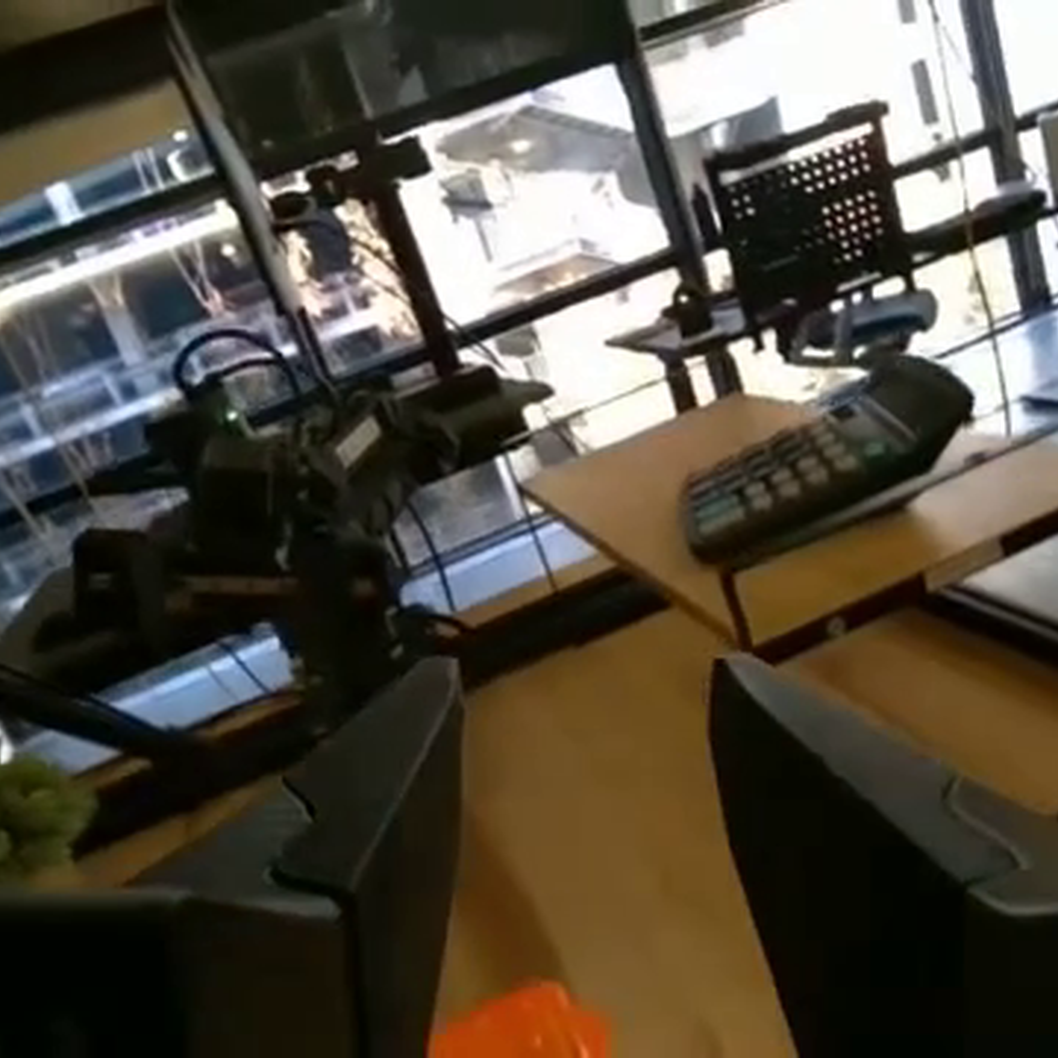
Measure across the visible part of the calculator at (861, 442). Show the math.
Real size ~ 14.5 cm
Endpoints: (690, 541), (962, 384)
Size in pixels = sqrt((962 - 690)**2 + (541 - 384)**2) = 314 px
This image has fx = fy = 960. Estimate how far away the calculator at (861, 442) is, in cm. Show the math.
Depth = focal length * real size / size in pixels = 960 * 14.5 / 314 = 44.3 cm
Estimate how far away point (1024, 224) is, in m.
2.559
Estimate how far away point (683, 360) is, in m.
2.729
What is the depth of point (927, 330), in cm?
324.3
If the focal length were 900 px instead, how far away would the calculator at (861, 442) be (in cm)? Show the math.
Depth = focal length * real size / size in pixels = 900 * 14.5 / 314 = 41.6 cm
